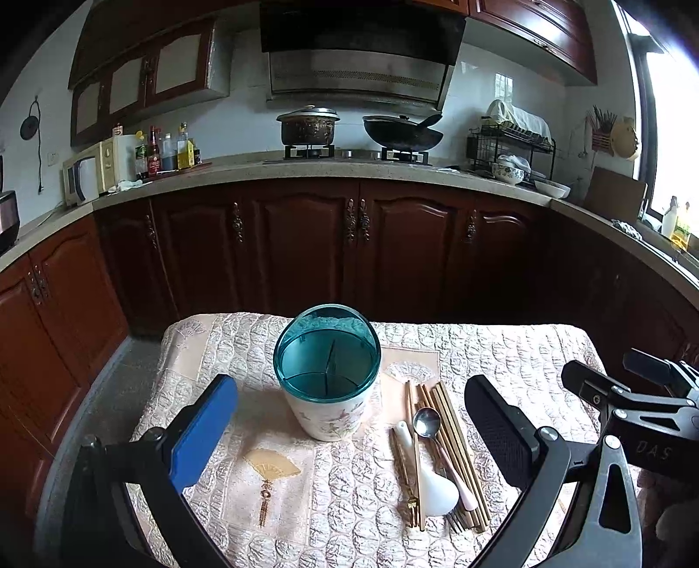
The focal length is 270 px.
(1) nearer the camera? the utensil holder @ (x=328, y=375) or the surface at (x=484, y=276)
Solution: The utensil holder @ (x=328, y=375)
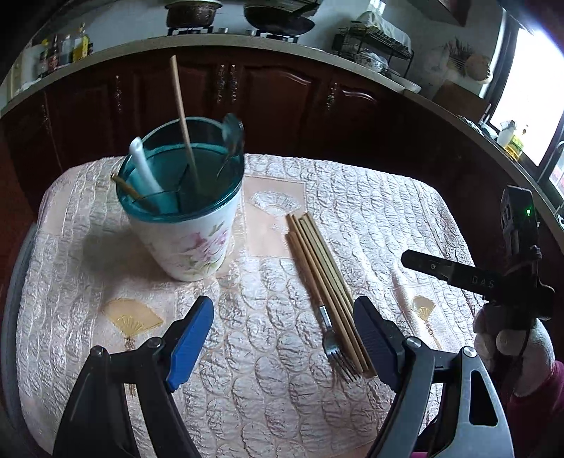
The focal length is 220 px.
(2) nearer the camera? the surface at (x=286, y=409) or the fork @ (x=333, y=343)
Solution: The surface at (x=286, y=409)
